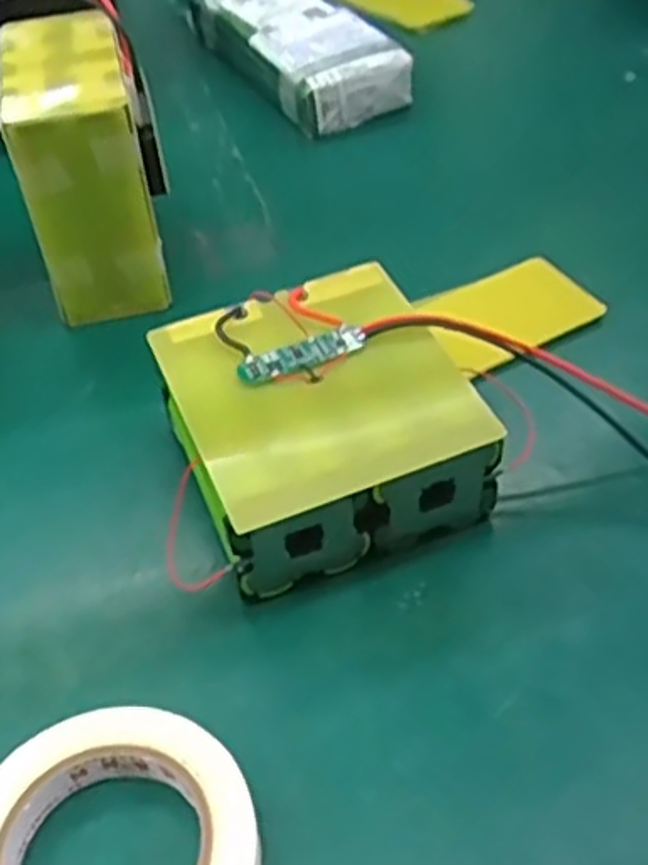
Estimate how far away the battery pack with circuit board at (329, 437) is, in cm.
49.4
